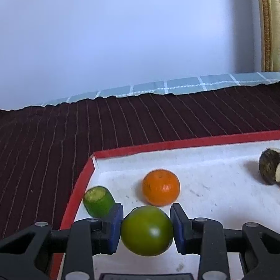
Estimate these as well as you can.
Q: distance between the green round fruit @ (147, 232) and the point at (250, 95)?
That's roughly 43.4 centimetres.

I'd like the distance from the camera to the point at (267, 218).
The depth is 21.0 centimetres.

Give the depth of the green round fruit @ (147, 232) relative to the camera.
Somewhere near 11.5 centimetres.

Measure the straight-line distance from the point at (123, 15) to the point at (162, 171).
About 69.0 centimetres, straight-line.

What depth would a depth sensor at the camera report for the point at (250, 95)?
The point at (250, 95) sits about 45.3 centimetres away.

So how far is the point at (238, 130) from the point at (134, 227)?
Looks like 29.6 centimetres.

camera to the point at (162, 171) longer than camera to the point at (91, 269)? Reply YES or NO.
YES

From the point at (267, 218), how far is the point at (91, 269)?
~21.3 centimetres

